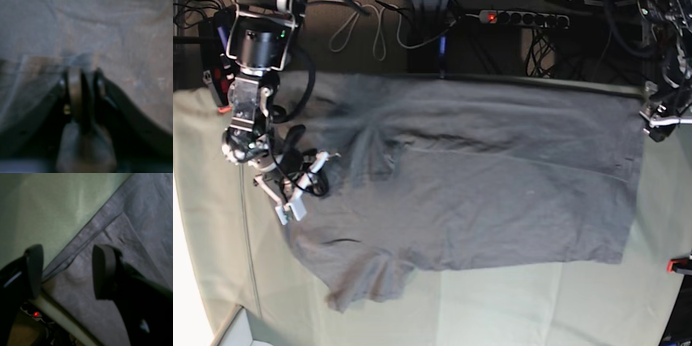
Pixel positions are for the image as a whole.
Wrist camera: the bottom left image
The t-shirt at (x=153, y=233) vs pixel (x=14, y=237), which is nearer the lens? pixel (x=14, y=237)
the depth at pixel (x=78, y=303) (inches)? about 6.8 in
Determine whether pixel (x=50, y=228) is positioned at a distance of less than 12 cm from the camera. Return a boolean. false
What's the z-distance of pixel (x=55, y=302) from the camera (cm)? about 16.4 cm
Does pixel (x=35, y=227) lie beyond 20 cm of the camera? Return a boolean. false
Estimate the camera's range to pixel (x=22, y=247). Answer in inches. about 6.0 in
